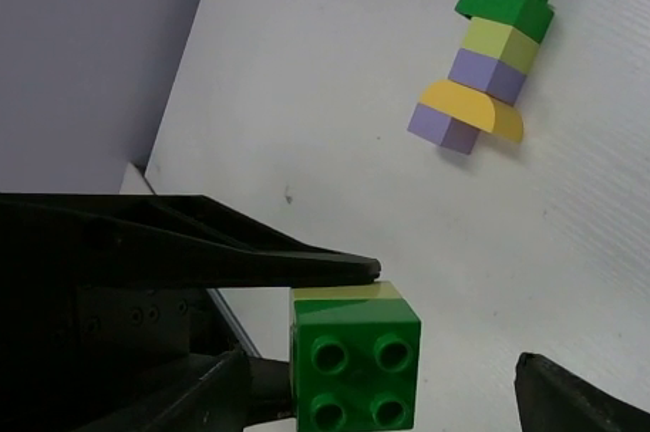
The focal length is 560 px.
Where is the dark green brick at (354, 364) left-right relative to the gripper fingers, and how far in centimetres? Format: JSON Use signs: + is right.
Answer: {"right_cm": -0.6}
